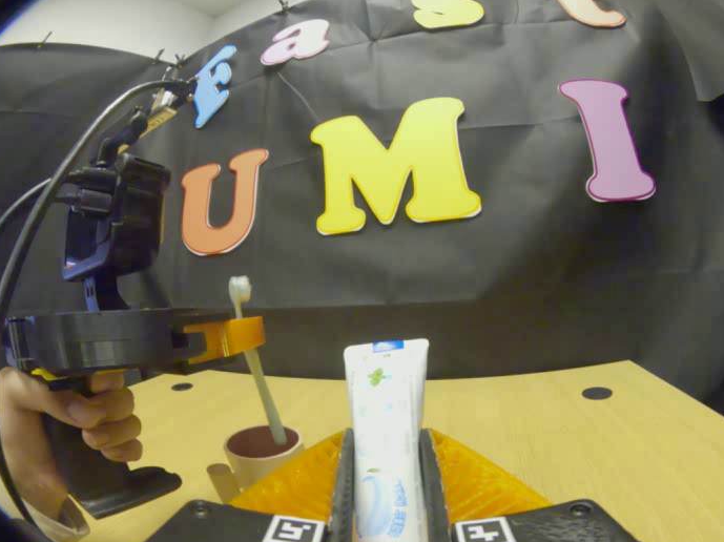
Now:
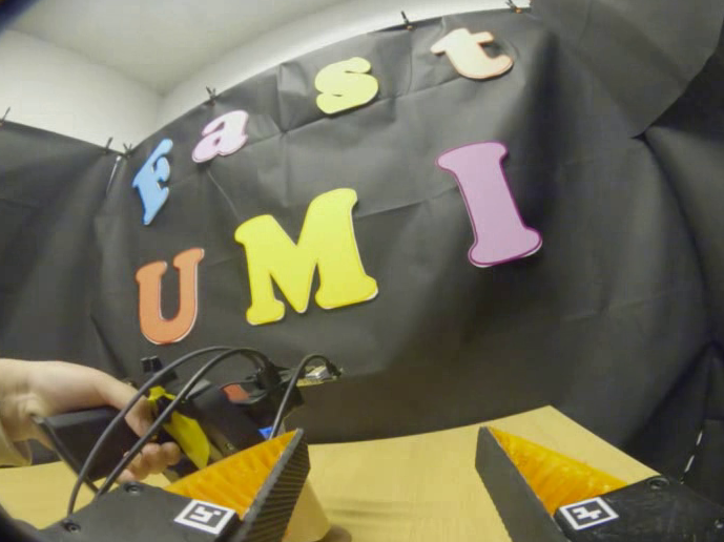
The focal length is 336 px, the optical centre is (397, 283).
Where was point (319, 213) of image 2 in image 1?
[418, 119]
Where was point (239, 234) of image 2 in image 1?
[315, 134]
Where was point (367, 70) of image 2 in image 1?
out of view
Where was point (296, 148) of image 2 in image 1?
[389, 56]
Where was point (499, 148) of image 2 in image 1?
[620, 90]
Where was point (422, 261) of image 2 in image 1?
[536, 183]
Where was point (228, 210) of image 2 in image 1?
[303, 111]
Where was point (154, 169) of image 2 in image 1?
[212, 74]
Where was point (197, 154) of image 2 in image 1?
[266, 58]
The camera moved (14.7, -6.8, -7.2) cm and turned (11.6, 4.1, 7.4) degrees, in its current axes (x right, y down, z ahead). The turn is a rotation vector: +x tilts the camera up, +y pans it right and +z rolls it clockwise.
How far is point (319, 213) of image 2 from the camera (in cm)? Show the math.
Same point in image 1: (418, 119)
Lens distortion: too large to triangulate
Depth by eye ≈ 82.1 cm
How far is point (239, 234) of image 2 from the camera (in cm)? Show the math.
Same point in image 1: (315, 134)
Lens distortion: too large to triangulate
Depth by eye ≈ 87.0 cm
